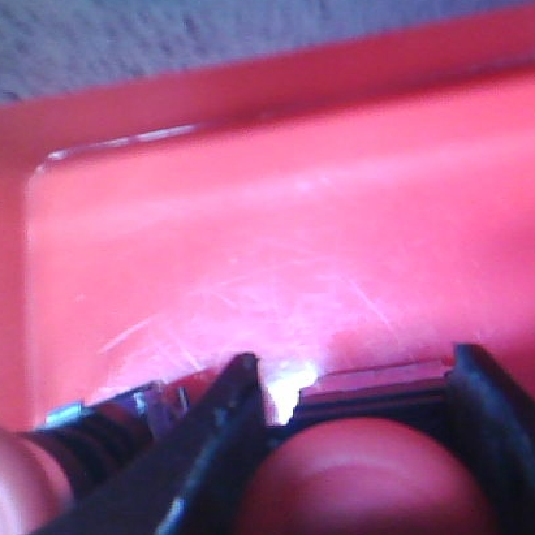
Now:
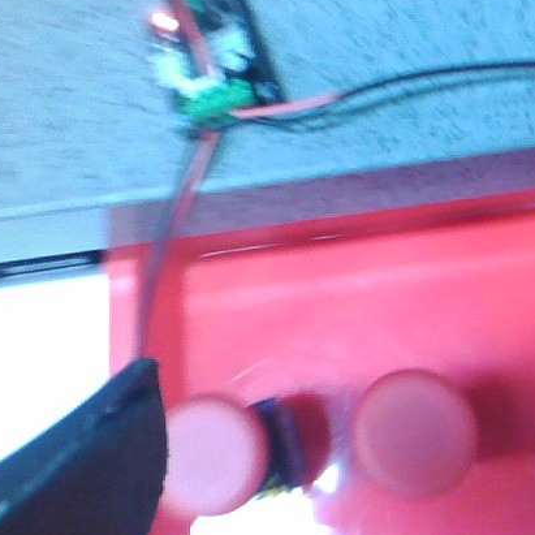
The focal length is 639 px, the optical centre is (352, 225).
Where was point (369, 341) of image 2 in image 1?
[316, 282]
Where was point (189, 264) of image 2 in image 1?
[32, 172]
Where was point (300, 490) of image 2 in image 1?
hidden
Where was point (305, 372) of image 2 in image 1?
[216, 335]
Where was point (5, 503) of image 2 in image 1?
on the gripper
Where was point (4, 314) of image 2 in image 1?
out of view
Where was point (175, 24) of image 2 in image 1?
out of view
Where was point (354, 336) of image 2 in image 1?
[293, 274]
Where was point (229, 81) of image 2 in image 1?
out of view
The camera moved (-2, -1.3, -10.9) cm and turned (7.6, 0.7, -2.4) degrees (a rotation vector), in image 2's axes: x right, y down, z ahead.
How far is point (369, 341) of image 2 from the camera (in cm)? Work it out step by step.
Match in image 1: (316, 282)
Lens distortion: small
With the camera's turn undone = (316, 282) rotated by (-7.6, -0.7, 2.4) degrees = (303, 367)
Parallax in x = 303 − 369 = -66 px
Pixels from centre = 303 − 352 = -49 px
Depth = (focal length × move right − pixels from centre × move ahead) / parallax = (639 × (-2) − (-49) × (-10.9)) / (-66) = (-1278 − 534.1) / (-66) = -1812.1 / (-66) = 27.5 cm
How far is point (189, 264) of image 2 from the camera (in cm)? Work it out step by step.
Match in image 1: (32, 172)
Lens distortion: small
With the camera's turn undone = (32, 172) rotated by (-7.6, -0.7, 2.4) degrees = (24, 243)
Parallax in x = 24 − 189 = -165 px
Pixels from centre = 24 − 352 = -328 px
Depth = (focal length × move right − pixels from centre × move ahead) / parallax = (639 × (-2) − (-328) × (-10.9)) / (-165) = (-1278 − 3575.2) / (-165) = -4853.2 / (-165) = 29.4 cm
